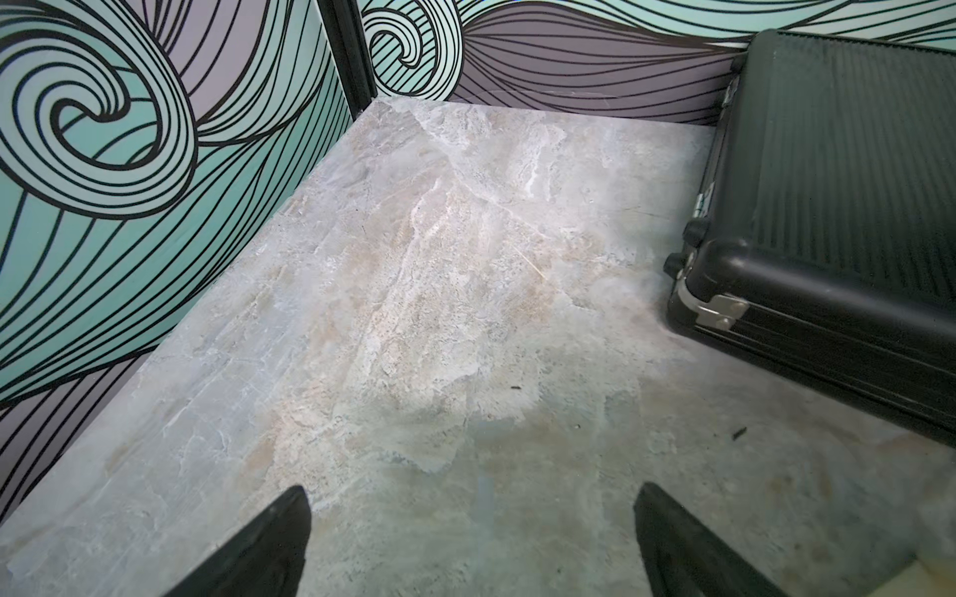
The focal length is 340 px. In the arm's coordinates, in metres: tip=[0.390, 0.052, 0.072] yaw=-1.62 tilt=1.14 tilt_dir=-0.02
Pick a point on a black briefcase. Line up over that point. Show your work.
Black briefcase: pixel (811, 270)
Going straight down, the gripper lands at: (481, 528)
Gap right in the picture ≈ 0.146 m
Gap up in the picture ≈ 0.081 m
Picture right, in the arm's axes = (cos(yaw), sin(yaw)) = (cos(-1.62), sin(-1.62)) = (-0.049, -0.999)
Picture up, in the arm's axes = (-sin(yaw), cos(yaw)) = (0.999, -0.049)
Move = gap right × picture right + gap up × picture up = 0.146 × (-0.049, -0.999) + 0.081 × (0.999, -0.049) = (0.074, -0.150) m
New position = tip + move = (0.390, 0.052) + (0.074, -0.150) = (0.464, -0.098) m
Distance to move = √(0.074² + (-0.150)²) = 0.167 m
Already lined up (within 0.02 m)? 0.167 ≥ 0.02, so no
